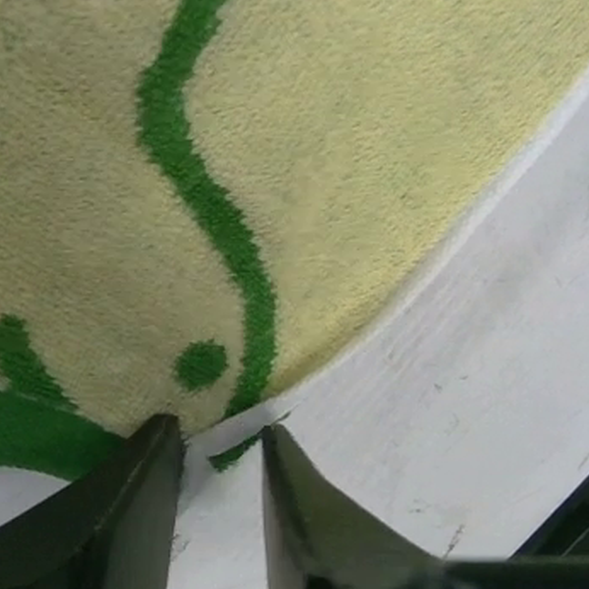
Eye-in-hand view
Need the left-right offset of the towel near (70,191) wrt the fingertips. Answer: Best guess: 2.4 cm to the left.
